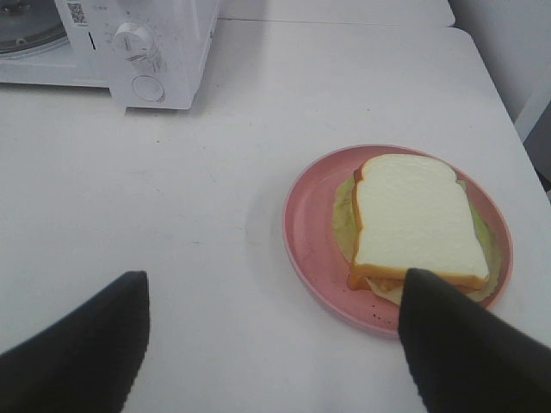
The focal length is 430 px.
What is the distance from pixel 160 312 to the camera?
37.3cm

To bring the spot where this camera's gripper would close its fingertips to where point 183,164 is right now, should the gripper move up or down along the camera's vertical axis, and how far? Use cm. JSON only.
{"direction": "up", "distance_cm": 6.0}

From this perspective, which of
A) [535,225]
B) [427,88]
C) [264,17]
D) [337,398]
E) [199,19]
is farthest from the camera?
[264,17]

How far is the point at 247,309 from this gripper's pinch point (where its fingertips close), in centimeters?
26.7

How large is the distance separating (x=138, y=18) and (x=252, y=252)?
0.26 m

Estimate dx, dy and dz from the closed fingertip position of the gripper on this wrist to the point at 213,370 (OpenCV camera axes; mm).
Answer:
(-49, 111, 222)

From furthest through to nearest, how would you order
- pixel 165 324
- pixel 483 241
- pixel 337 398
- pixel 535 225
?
pixel 535 225
pixel 483 241
pixel 165 324
pixel 337 398

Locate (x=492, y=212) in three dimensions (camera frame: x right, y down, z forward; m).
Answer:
(0.211, 0.022, 0.423)

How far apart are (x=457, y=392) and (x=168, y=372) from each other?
0.30 m

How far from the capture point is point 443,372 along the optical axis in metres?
0.10

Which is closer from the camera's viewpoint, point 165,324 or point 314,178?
point 165,324

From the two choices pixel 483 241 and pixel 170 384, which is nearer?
pixel 170 384

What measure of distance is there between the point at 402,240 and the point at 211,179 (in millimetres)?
215

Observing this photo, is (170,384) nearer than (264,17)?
Yes

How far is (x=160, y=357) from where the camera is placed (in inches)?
13.72

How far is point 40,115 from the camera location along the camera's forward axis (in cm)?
53.5

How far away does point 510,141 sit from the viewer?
0.52m

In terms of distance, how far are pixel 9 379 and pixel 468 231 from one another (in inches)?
14.60

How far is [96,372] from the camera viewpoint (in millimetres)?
87

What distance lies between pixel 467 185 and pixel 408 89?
190mm

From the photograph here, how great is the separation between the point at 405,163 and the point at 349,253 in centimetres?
10.8

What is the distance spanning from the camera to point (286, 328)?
0.37 meters

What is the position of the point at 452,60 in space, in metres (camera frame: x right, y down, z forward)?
(0.259, -0.189, 0.633)

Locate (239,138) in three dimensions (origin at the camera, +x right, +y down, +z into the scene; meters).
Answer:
(-0.042, -0.061, 0.515)

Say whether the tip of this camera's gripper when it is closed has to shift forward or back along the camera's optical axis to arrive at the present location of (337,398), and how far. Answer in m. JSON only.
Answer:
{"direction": "forward", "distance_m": 0.211}

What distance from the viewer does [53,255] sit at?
407 mm

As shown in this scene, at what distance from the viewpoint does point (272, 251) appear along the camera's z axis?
0.41 meters
